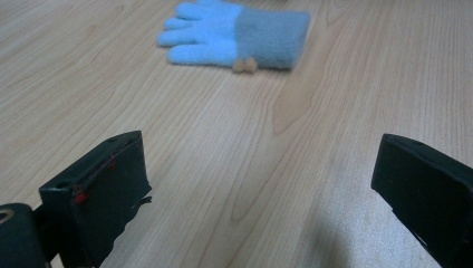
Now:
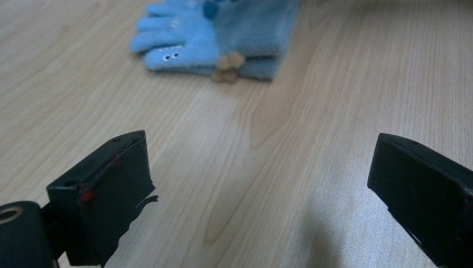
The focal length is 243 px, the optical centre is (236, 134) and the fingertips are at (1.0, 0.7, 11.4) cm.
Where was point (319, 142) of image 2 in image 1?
[341, 129]
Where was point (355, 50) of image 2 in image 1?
[373, 45]
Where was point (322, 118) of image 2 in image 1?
[343, 107]
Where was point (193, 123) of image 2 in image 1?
[217, 111]
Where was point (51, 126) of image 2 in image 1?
[82, 115]
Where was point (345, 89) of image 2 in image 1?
[364, 80]
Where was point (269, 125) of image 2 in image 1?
[291, 113]
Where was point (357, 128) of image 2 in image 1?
[378, 117]
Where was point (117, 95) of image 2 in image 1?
[143, 86]
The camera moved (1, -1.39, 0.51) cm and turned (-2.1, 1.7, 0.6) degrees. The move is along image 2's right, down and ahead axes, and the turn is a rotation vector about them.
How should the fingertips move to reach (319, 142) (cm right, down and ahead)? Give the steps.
Same point in image 1: (341, 129)
Lens distortion: small
Corrected for the turn = (341, 129) rotated by (2.1, -1.7, -0.6) degrees = (333, 119)
Shift in y = 119 - 142 = -23 px
Pixels from centre = 119 - 134 = -15 px
Depth = (focal length · move down - pixels from centre · move ahead) / shift = (243 · (-1.39) - (-15) · 0.51) / (-23) = (-337.77 - (-7.65)) / (-23) = -330.12 / (-23) = 14.4 cm
Right of the camera = (x - centre x) · depth / focal length = (319 - 236) · 14.4 / 243 = 4.9 cm
Down from the camera = (y - centre y) · depth / focal length = (142 - 134) · 14.4 / 243 = 0.5 cm
From the fingertips = (right, down, depth) - fingertips = (4.9, 0.5, 14.4) - (1.0, 0.7, 11.4) = (3.9, -0.2, 3.0) cm
Between the fingers? no
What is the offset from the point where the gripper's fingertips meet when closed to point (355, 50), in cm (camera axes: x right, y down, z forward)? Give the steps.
Same point in image 1: (373, 45)
Lens distortion: small
Corrected for the turn = (373, 45) rotated by (2.1, -1.7, -0.6) degrees = (365, 35)
Shift in y = 35 - 50 = -15 px
Pixels from centre = 35 - 134 = -99 px
Depth = (focal length · move down - pixels from centre · move ahead) / shift = (243 · (-1.39) - (-99) · 0.51) / (-15) = (-337.77 - (-50.49)) / (-15) = -287.28 / (-15) = 19.2 cm
Right of the camera = (x - centre x) · depth / focal length = (355 - 236) · 19.2 / 243 = 9.4 cm
Down from the camera = (y - centre y) · depth / focal length = (50 - 134) · 19.2 / 243 = -6.6 cm
From the fingertips = (right, down, depth) - fingertips = (9.4, -6.6, 19.2) - (1.0, 0.7, 11.4) = (8.4, -7.3, 7.8) cm
Between the fingers? no
